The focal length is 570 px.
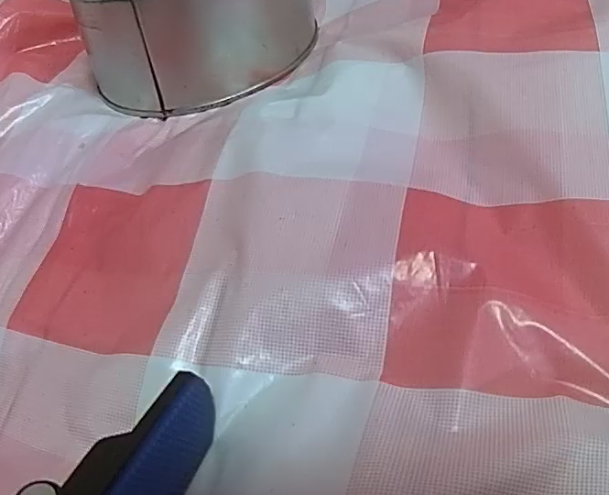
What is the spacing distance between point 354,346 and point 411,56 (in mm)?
99

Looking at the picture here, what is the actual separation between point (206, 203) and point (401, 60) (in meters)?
0.07

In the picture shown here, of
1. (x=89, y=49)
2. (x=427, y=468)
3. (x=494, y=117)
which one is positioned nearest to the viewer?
(x=427, y=468)

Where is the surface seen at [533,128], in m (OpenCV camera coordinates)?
(0.062, -0.033, 0.142)

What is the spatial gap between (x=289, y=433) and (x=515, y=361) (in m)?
0.05

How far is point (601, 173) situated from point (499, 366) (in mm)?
60

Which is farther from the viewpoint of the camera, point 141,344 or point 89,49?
point 89,49

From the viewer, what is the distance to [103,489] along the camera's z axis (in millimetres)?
80

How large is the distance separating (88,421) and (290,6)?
15.5 cm

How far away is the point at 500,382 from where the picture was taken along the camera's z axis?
10.7cm

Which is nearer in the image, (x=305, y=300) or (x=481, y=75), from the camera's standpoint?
(x=305, y=300)

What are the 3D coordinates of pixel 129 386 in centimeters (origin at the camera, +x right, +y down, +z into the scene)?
(-4.3, 3.3, 12.9)

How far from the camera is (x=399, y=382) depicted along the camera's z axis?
11.3 centimetres

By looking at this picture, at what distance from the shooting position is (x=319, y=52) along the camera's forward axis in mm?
199

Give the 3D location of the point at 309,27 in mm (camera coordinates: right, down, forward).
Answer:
(-1, -86, 210)

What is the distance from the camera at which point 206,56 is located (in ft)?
0.61

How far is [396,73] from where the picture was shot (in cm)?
16.8

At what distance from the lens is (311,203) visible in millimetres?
149

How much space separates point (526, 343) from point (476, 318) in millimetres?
12

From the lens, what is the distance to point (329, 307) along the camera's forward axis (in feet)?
0.42

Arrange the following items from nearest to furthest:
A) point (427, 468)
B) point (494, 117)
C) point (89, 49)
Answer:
point (427, 468) < point (494, 117) < point (89, 49)

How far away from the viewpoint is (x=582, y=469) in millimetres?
91

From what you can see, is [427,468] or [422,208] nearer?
[427,468]
